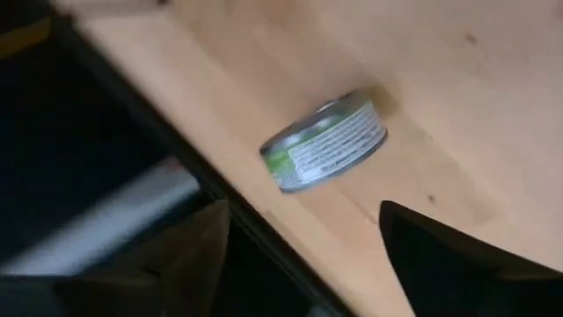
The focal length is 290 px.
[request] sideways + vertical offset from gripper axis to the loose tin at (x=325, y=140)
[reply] Right 15 millimetres, then up 9 millimetres.
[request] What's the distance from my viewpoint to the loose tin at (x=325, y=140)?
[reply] 170 millimetres.
